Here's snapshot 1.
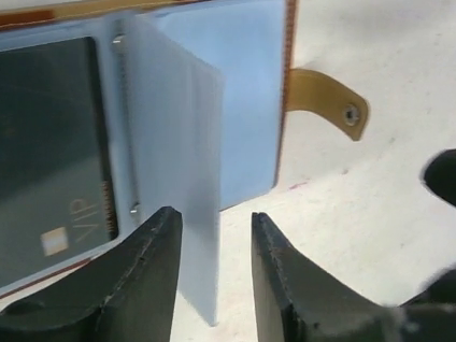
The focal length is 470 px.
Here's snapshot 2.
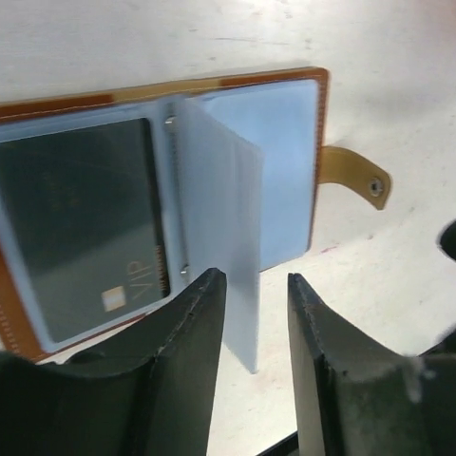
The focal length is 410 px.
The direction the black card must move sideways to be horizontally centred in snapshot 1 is right.
